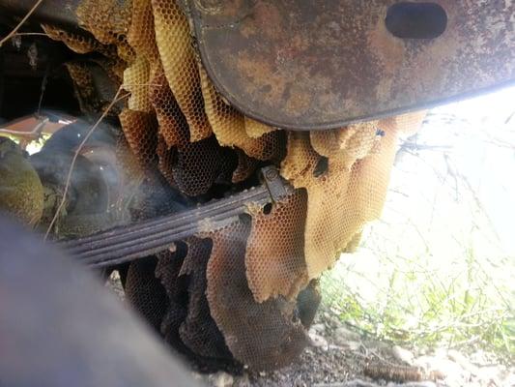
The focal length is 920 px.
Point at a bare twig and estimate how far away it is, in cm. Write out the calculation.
Position in the image: (75, 157)
Edge pixels: (44, 238), (120, 87)
Size in the image = √((120 − 44)² + (238 − 87)²) = 169 px
True size ≈ 19.0 cm
Depth = focal length × true size / size in the image = 920 × 19.0 / 169 = 103.4 cm
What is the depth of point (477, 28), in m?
0.925
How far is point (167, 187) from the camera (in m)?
1.136
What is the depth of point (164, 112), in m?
1.025
